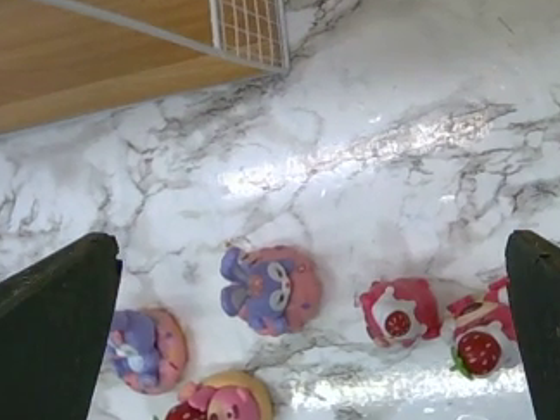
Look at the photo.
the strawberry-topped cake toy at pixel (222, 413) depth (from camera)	42.9cm
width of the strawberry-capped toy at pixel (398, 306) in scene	3.5cm
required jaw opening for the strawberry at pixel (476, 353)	2.3cm
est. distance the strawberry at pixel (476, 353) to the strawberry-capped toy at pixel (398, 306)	5.0cm
